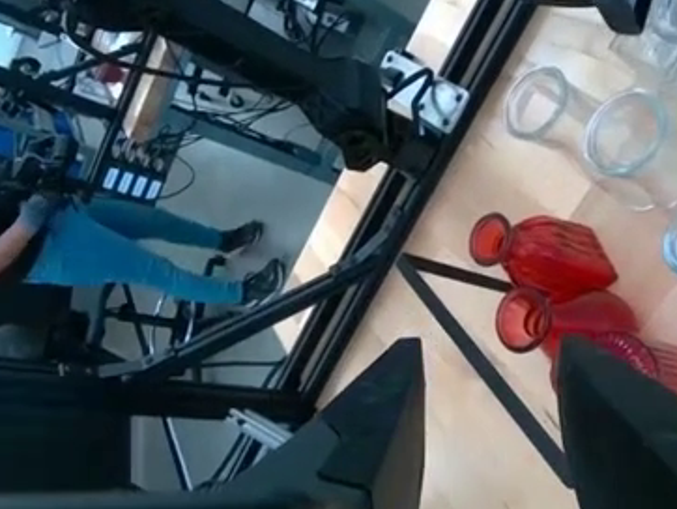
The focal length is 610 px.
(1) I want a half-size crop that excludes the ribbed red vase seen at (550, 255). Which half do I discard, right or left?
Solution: right
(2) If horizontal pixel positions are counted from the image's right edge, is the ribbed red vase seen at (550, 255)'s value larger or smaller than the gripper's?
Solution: smaller
